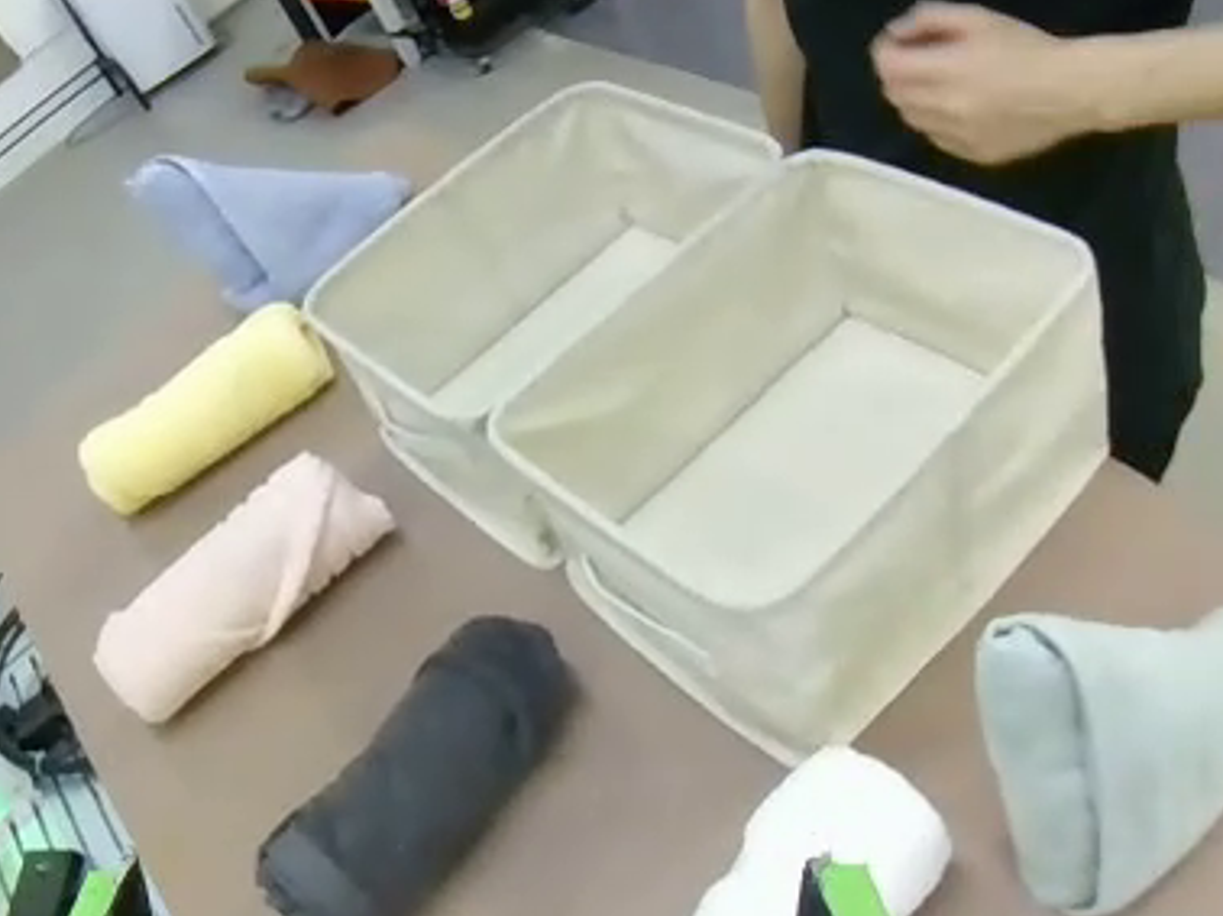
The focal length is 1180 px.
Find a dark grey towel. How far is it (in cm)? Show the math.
Location: (360, 856)
Endpoints: (374, 738), (480, 833)
Span in the image = sqrt((480 - 374)**2 + (833 - 738)**2) = 142 px
Physical span ~ 7.7 cm
Distance = focal length * physical span / span in the image = 1180 * 7.7 / 142 = 64.0 cm
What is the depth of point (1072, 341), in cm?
52.9
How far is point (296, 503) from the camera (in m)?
0.774
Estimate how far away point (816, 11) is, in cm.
69.5
